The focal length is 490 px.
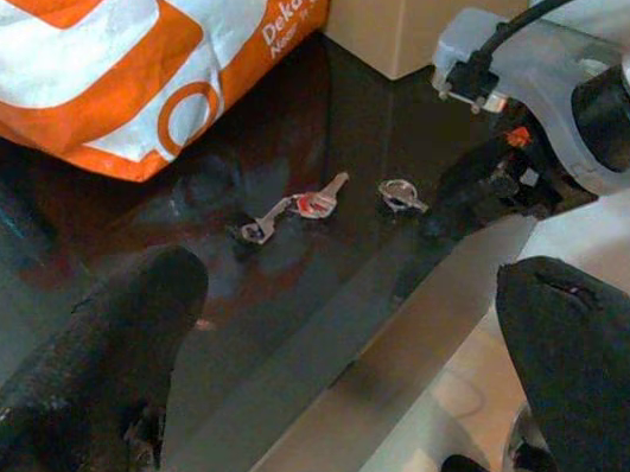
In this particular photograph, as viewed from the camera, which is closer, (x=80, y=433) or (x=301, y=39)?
(x=80, y=433)

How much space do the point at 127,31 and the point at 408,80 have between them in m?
0.242

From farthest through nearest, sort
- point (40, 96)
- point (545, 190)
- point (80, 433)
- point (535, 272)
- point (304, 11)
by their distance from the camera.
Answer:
point (304, 11) → point (40, 96) → point (545, 190) → point (535, 272) → point (80, 433)

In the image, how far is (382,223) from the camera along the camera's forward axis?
0.341 metres

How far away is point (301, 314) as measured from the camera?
0.307 m

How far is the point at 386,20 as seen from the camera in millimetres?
392

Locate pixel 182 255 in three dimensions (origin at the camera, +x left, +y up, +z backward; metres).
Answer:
(0.026, -0.004, -0.094)

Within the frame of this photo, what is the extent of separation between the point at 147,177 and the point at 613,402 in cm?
33.1

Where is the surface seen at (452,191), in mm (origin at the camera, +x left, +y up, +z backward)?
(-84, 27, -296)

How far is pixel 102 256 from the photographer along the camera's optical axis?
33.9 cm

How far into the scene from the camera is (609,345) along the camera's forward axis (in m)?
0.071

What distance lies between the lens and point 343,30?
0.441 metres

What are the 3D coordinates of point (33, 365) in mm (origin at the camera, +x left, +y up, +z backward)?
(36, -17, -60)

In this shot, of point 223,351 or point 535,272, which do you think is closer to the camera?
point 535,272

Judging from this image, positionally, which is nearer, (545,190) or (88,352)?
(88,352)

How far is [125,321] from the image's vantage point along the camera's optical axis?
0.228 feet

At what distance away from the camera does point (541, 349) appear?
85 millimetres

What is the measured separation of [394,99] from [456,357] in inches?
20.25

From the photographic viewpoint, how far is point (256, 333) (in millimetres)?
301

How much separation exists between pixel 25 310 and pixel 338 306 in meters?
0.209

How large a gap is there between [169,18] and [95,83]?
2.39 inches

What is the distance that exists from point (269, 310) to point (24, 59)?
0.668 feet

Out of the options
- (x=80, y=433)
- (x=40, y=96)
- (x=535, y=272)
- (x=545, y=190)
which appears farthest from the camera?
(x=40, y=96)
